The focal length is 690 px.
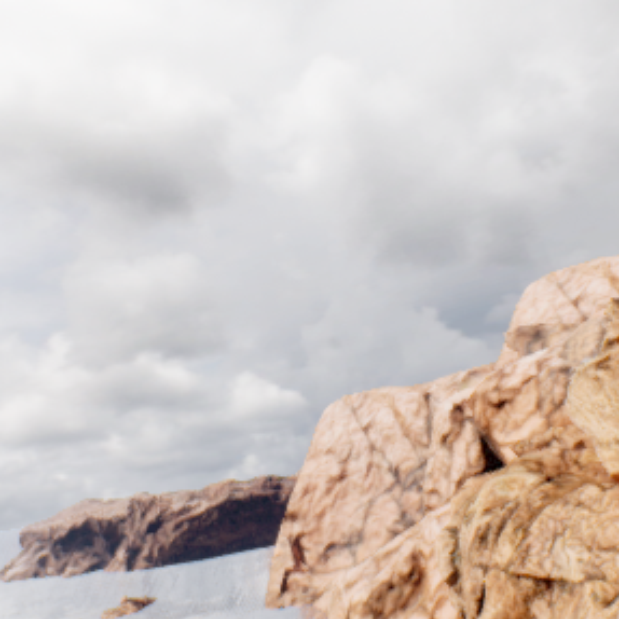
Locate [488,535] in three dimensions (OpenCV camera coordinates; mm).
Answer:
(15930, 19758, 63414)

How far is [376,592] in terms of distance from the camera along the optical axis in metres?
80.2

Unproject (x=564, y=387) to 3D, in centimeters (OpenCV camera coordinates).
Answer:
(2781, 805, 7653)

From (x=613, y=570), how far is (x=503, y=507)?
39.7 feet

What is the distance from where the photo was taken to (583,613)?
51.9 m

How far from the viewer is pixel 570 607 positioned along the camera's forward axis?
54091 mm

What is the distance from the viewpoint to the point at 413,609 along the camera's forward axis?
7694 centimetres

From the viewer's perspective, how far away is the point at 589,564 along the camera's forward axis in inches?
2174

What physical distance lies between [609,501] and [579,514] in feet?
8.73

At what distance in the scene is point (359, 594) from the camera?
81777 millimetres

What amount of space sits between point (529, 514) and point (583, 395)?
1143cm

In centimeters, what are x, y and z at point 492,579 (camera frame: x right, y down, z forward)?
(1531, 2213, 5982)

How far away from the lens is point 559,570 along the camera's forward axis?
57029mm

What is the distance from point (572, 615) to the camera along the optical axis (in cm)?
5297

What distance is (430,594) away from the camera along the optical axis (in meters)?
76.6
